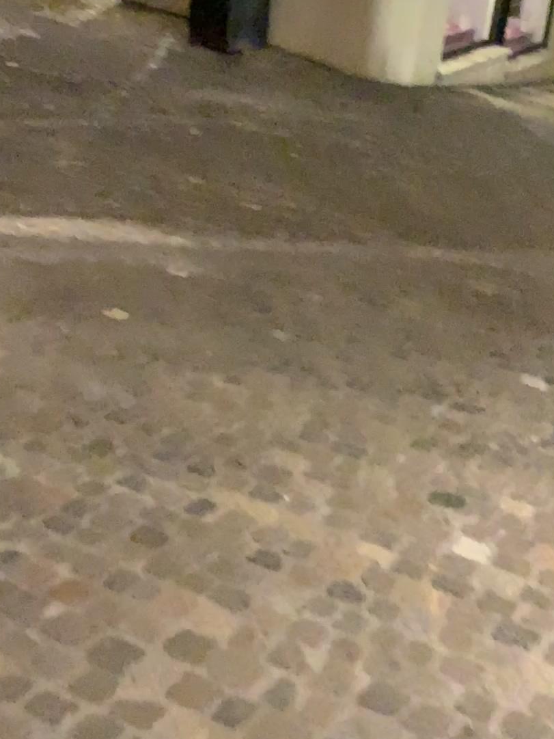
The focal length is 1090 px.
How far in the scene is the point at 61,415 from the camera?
309 cm

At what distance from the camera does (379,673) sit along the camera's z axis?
2168mm

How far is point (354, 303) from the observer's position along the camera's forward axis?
4536mm

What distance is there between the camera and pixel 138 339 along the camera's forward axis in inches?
148

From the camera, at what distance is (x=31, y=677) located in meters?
1.99

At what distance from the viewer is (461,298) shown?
486 cm

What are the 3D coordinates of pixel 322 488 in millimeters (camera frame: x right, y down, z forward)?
(123, 317, 2912)

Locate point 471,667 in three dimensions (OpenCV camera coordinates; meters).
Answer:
(0.40, 0.61, 2.23)

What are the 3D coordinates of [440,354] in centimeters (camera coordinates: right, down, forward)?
(61, -5, 411)

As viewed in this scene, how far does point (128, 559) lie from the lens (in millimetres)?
2425

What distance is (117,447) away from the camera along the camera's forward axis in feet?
9.69

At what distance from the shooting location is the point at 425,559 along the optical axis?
2631 mm

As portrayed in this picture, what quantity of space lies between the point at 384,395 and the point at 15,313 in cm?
132
